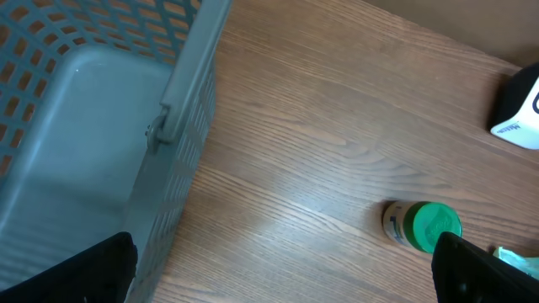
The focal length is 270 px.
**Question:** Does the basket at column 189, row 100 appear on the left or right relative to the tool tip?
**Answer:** Left.

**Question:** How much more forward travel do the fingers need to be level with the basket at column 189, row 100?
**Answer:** 0.076 m.

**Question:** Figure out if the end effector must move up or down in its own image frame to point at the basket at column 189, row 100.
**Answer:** Up.

